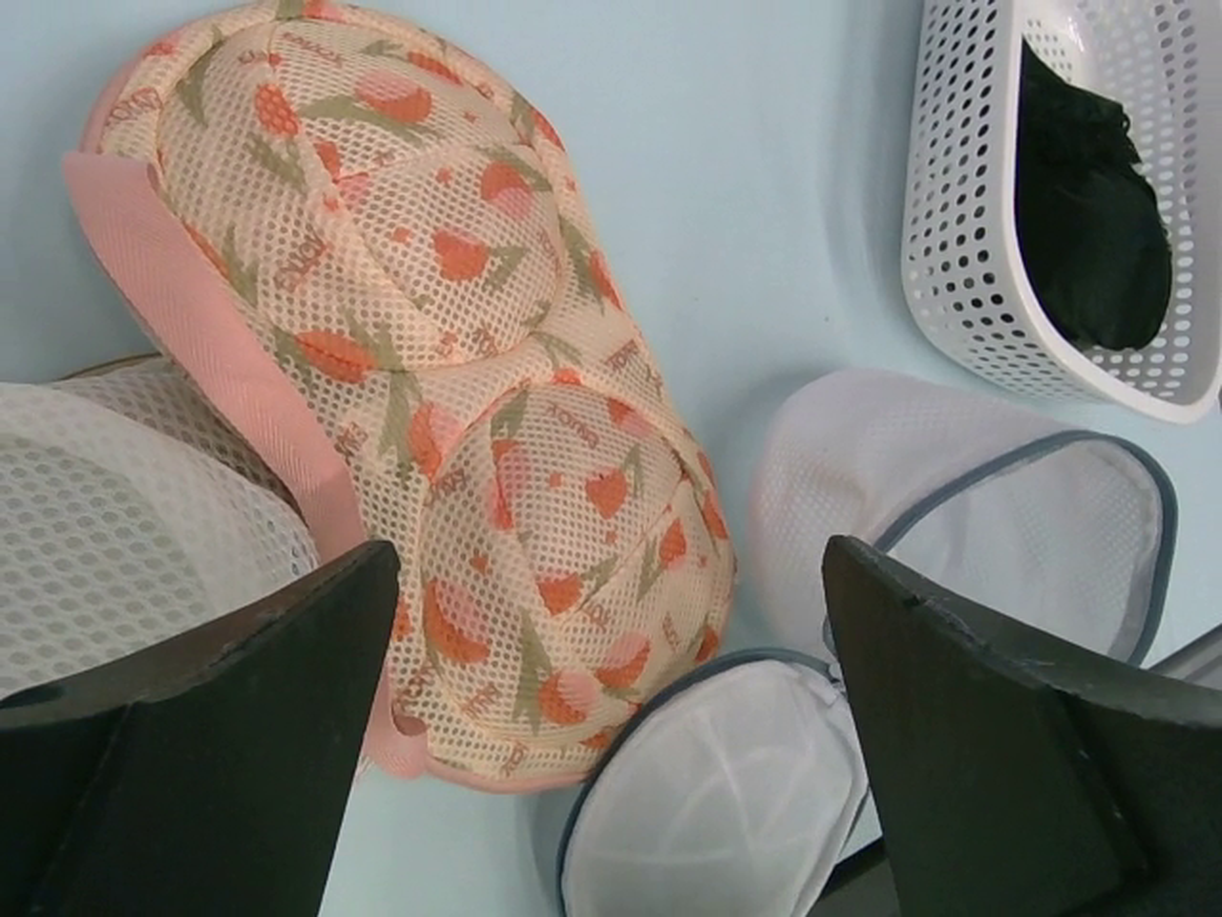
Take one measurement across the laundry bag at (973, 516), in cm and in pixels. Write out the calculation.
True size ≈ 18.7 cm
Edge pixels: (751, 515), (1175, 517)
Apparent size = √((1175 − 751)² + (517 − 515)²) = 424 px
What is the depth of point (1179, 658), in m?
0.596
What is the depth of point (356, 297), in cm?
23.4
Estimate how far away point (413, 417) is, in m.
0.243
